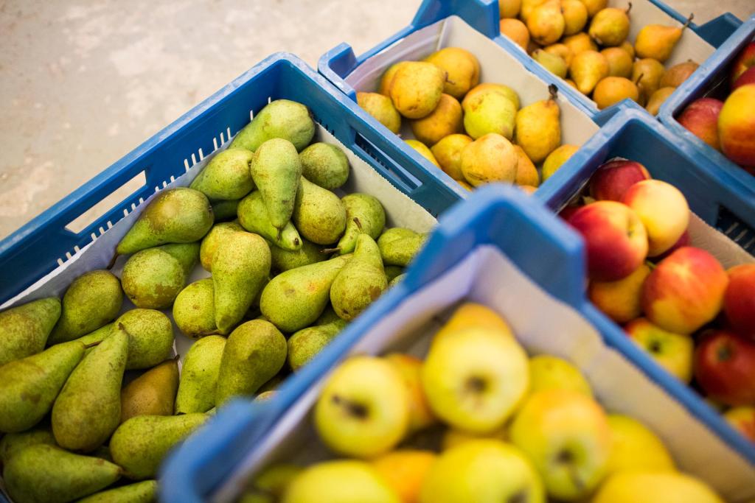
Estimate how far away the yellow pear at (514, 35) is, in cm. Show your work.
Edge pixels: (500, 20), (529, 40)
Actual size ~ 11.3 cm
Size in pixels = sqrt((529 - 500)**2 + (40 - 20)**2) = 35 px
Focal length ~ 550 px
Distance from the camera = focal length * actual size / size in pixels = 550 * 11.3 / 35 = 177.6 cm
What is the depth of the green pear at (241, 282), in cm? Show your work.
Edge pixels: (266, 242), (216, 327)
Actual size ~ 19.8 cm
Size in pixels = sqrt((266 - 216)**2 + (327 - 242)**2) = 99 px
Distance from the camera = focal length * actual size / size in pixels = 550 * 19.8 / 99 = 110.0 cm
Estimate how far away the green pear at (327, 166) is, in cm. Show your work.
Edge pixels: (302, 166), (350, 166)
Actual size ~ 11.1 cm
Size in pixels = 350 - 302 = 48 px
Distance from the camera = focal length * actual size / size in pixels = 550 * 11.1 / 48 = 127.2 cm
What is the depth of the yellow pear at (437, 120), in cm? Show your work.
Edge pixels: (419, 140), (460, 103)
Actual size ~ 15.2 cm
Size in pixels = sqrt((460 - 419)**2 + (140 - 103)**2) = 55 px
Distance from the camera = focal length * actual size / size in pixels = 550 * 15.2 / 55 = 152.0 cm
